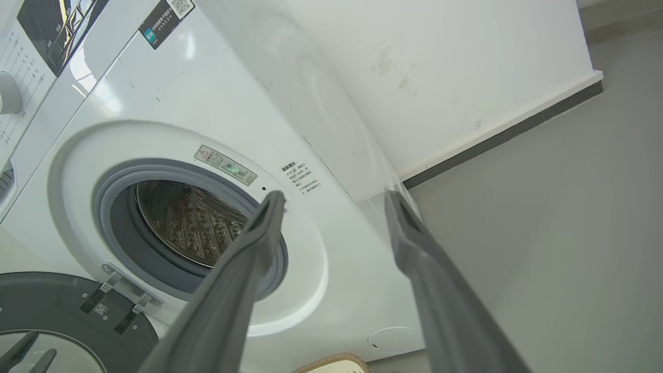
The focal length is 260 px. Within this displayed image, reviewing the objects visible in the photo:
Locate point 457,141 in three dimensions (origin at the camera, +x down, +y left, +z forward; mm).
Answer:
(-146, -452, 898)

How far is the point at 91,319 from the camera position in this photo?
447 mm

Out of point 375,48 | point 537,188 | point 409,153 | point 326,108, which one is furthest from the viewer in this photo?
point 409,153

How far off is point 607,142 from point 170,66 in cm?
97.6

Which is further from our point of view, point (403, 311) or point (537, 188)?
point (537, 188)

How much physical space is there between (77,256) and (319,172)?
517 millimetres

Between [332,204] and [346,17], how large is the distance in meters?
0.653

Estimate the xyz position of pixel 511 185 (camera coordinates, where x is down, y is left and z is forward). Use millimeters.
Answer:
(9, -532, 733)

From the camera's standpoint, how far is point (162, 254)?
54.7 centimetres

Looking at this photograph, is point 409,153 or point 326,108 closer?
point 326,108

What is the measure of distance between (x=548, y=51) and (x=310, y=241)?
2.952 ft

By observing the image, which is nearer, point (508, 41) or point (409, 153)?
point (508, 41)

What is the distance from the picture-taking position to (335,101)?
1.853ft

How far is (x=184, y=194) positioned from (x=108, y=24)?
579 mm

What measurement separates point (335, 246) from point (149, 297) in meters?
0.443

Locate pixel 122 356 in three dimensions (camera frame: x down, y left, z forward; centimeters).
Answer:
(33.6, 39.8, 46.5)

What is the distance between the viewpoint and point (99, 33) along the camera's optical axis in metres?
0.257

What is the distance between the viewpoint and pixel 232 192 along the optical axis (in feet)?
1.206

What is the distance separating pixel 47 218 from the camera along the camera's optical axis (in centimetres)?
41.4

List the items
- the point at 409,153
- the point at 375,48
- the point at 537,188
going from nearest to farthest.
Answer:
the point at 537,188, the point at 375,48, the point at 409,153

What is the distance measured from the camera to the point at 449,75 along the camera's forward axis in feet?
2.598

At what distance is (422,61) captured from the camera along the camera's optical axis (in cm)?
78.1

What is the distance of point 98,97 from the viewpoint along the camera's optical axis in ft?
0.957
